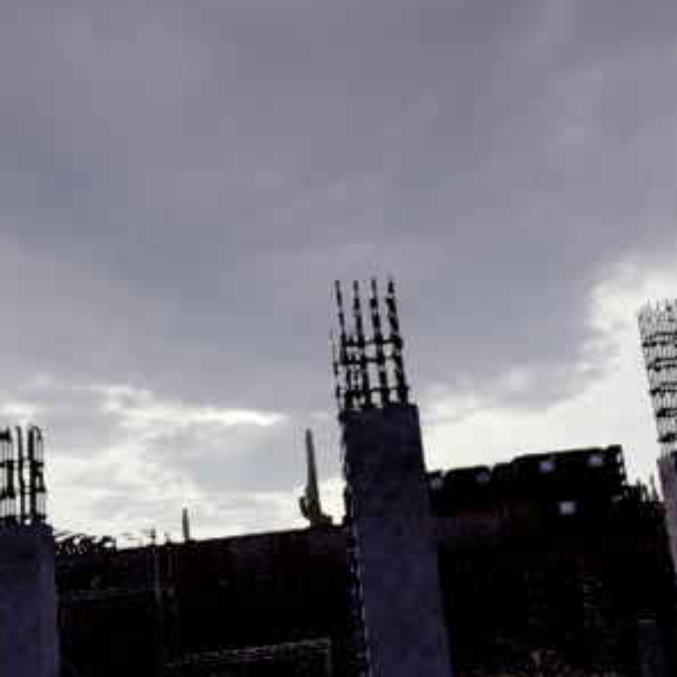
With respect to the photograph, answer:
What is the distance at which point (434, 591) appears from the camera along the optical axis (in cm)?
530

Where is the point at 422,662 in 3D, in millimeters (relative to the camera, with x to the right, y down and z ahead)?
(642, 2427, 5128)

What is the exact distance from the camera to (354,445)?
18.6 feet

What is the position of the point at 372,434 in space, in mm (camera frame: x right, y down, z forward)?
(287, 770, 5700)

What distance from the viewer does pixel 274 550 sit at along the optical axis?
1428 inches

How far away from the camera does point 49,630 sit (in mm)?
10160

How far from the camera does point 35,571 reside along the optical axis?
400 inches

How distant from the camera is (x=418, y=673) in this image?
5.10 meters

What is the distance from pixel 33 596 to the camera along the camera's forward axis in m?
10.1

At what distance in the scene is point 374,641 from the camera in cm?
518

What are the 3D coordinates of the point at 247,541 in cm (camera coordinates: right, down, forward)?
(-456, 1042, 3640)

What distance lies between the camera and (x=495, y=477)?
4221cm
